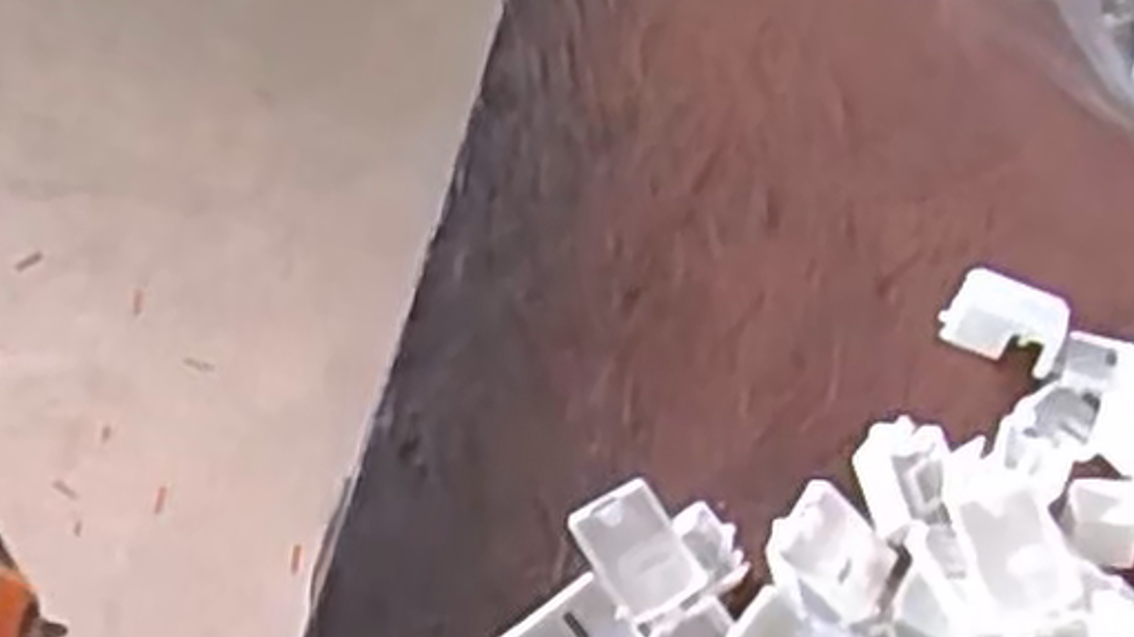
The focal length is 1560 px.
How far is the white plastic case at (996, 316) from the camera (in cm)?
36.9
